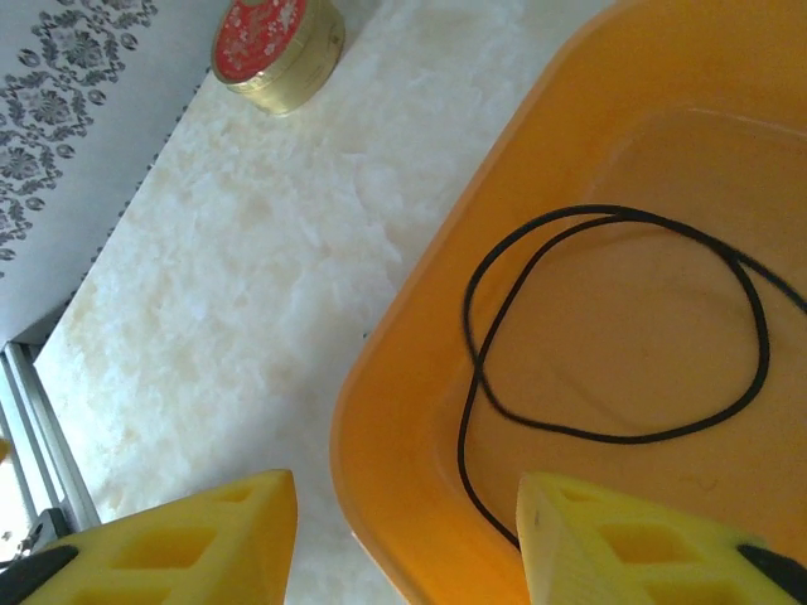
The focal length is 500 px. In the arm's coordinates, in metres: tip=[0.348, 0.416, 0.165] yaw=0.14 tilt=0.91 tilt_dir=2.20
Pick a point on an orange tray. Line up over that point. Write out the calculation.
Orange tray: pixel (404, 416)
Where the gripper would land: (578, 480)
Offset right in the picture ~ -0.071 m
Offset up in the picture ~ 0.028 m
Picture right, in the arm's axes = (cos(yaw), sin(yaw)) = (cos(0.14), sin(0.14)) = (0.990, 0.140)
Picture up, in the arm's axes = (-sin(yaw), cos(yaw)) = (-0.140, 0.990)
Move = offset right * picture right + offset up * picture up = -0.071 * (0.990, 0.140) + 0.028 * (-0.140, 0.990) = (-0.074, 0.018) m
Target = tip + move = (0.348, 0.416) + (-0.074, 0.018) = (0.274, 0.434) m
Distance to move = sqrt((-0.074)**2 + 0.018**2) = 0.076 m
Lined up already (within 0.02 m)? 0.076 >= 0.02, so no
